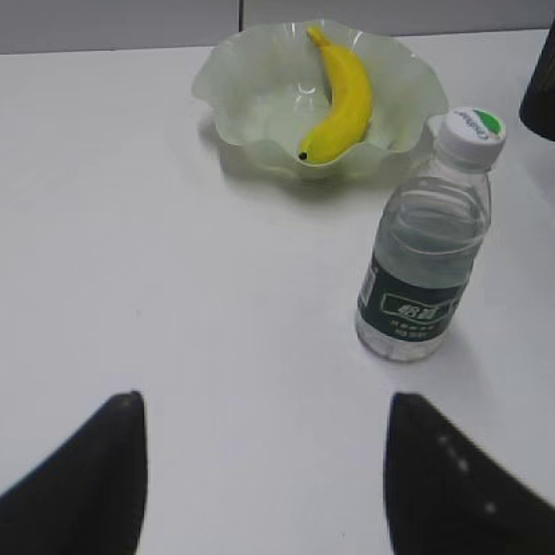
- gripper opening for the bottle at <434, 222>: 53 millimeters
